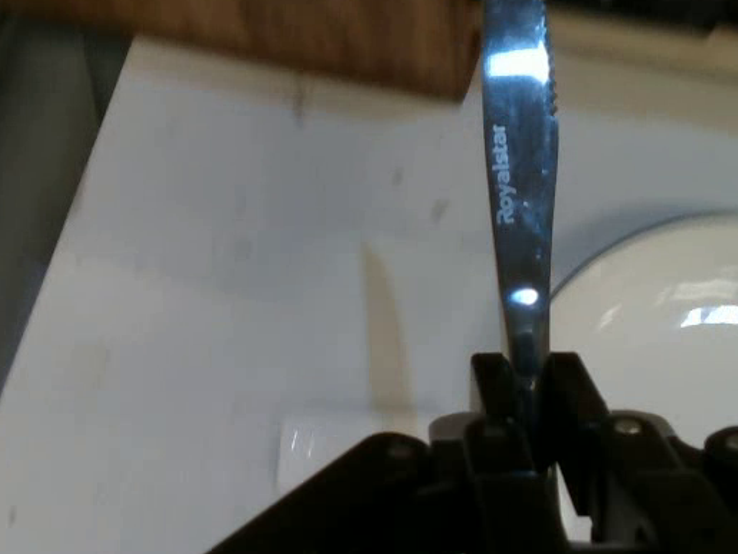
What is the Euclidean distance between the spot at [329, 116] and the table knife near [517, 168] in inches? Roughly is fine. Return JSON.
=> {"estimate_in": 11}
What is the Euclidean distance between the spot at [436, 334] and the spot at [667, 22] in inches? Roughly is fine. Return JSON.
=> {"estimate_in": 6}
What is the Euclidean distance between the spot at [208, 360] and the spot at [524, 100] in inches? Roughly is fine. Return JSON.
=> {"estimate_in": 10}
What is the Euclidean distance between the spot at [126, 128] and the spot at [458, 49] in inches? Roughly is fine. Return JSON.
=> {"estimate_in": 7}
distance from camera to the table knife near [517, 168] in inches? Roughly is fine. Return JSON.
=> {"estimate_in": 7}
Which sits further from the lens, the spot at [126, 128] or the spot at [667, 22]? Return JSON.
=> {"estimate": "spot at [126, 128]"}
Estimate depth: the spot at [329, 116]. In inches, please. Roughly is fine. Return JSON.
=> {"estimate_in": 17}
